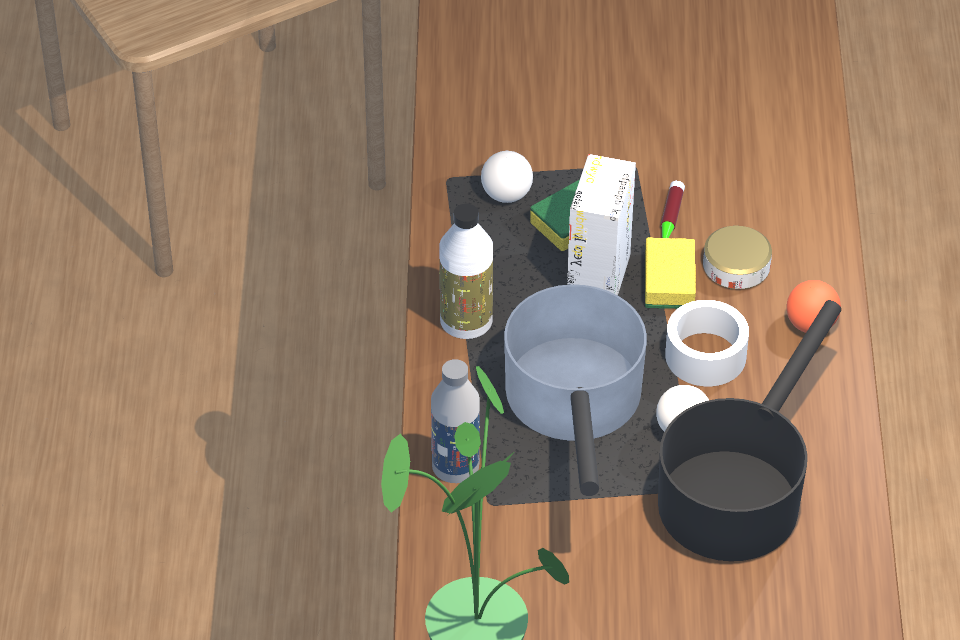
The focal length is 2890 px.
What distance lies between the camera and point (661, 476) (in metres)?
3.327

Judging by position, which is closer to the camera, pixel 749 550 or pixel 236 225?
pixel 749 550

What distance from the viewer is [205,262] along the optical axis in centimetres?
452.5

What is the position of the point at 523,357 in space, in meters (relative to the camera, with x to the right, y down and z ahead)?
(0.053, 0.046, 3.544)

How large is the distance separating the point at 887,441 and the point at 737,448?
2.941 ft

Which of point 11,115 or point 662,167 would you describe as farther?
point 11,115

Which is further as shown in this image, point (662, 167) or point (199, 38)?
point (199, 38)

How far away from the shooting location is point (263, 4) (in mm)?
4244

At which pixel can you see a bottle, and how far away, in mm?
[466, 276], 3486 mm

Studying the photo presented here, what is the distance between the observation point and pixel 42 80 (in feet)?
15.767

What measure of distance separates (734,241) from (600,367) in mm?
255

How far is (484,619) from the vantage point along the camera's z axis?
124.23 inches

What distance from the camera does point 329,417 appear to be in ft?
14.144

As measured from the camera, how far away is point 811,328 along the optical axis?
11.242 ft

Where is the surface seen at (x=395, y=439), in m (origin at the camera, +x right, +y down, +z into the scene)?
(-0.087, 0.123, 2.962)

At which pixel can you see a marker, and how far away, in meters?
(672,208), 3.697 meters

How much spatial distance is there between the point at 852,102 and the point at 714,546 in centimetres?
161.8

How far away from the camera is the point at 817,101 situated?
385.9 centimetres

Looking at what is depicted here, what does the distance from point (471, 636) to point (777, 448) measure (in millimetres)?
484
